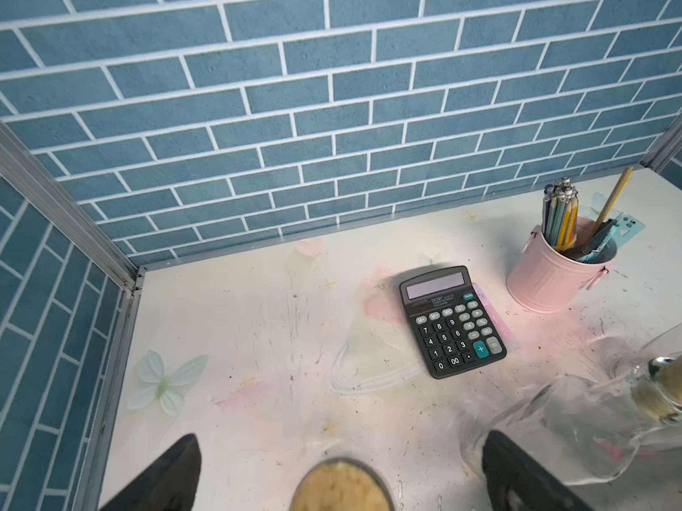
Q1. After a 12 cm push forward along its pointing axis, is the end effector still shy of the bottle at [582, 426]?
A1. No.

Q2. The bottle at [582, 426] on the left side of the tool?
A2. No.

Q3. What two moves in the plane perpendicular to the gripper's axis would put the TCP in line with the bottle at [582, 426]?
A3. Right by 15.4 cm, then down by 7.6 cm.

